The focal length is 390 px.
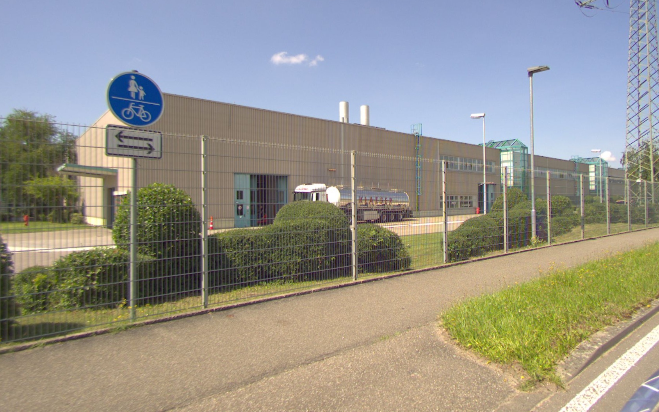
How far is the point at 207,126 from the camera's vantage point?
1255 inches

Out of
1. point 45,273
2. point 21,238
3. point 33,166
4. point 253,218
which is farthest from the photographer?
point 21,238

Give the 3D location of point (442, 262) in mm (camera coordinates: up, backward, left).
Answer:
(-1716, -12310, -3613)

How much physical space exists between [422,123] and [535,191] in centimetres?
3953

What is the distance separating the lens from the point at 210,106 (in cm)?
3207

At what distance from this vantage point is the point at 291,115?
3698cm

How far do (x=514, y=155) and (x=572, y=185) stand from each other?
60.3 meters

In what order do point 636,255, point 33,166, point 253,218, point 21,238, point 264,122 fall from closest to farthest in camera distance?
1. point 33,166
2. point 253,218
3. point 636,255
4. point 21,238
5. point 264,122

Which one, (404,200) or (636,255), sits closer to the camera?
(404,200)

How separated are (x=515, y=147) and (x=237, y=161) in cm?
5218

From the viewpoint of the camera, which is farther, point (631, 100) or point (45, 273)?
point (631, 100)

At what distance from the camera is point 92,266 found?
20.5ft

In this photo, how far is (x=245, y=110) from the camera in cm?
3403

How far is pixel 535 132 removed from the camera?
426 inches

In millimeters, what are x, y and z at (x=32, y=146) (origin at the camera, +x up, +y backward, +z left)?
(554, -3819, 2864)

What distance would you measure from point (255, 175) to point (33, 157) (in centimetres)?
3687

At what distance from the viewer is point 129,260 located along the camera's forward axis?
258 inches

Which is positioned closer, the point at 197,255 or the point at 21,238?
the point at 197,255

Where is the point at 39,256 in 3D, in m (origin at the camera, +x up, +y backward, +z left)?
(-2.16, -17.81, 12.92)

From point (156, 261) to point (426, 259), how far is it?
889 cm

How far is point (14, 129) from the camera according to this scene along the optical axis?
366 centimetres

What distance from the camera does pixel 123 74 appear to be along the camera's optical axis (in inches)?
171

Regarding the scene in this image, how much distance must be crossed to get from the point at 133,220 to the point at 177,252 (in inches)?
44.1
